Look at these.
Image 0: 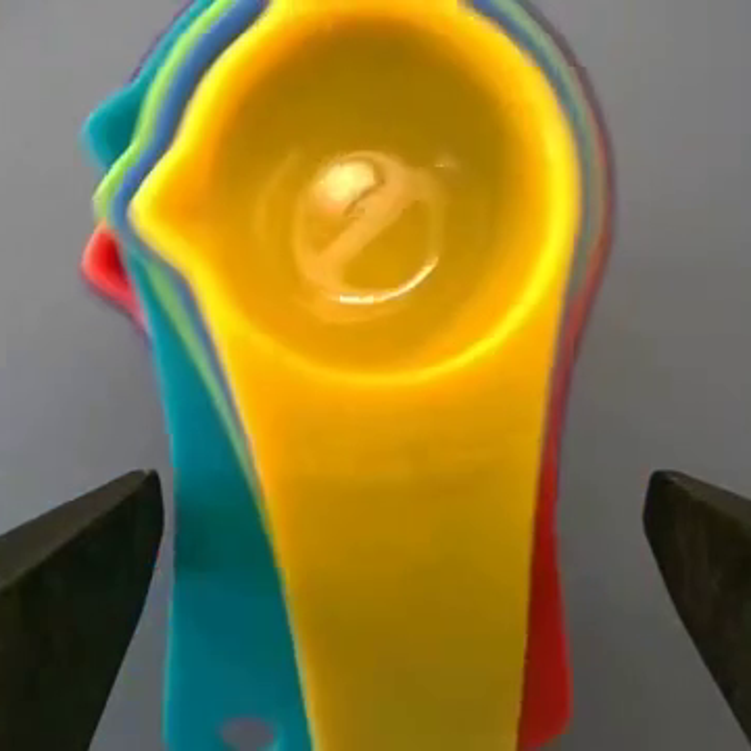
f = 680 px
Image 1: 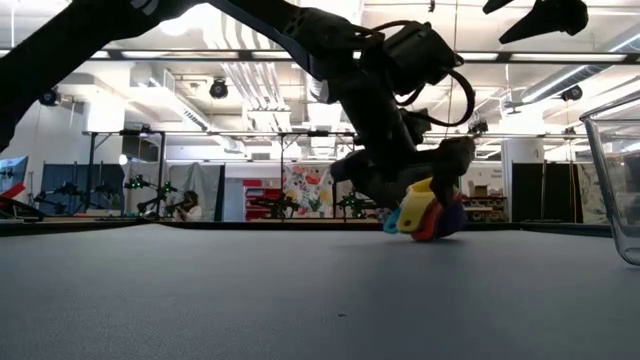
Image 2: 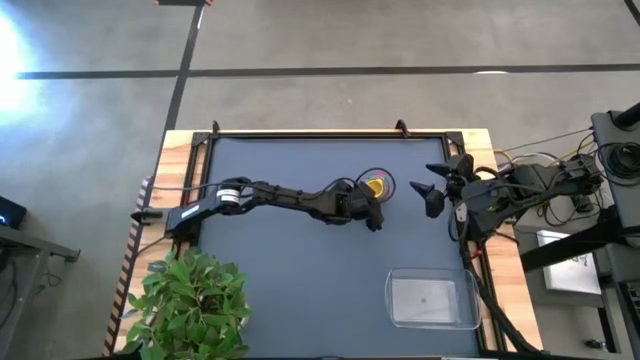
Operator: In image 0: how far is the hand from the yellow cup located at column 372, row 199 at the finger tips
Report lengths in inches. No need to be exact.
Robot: 2 inches.
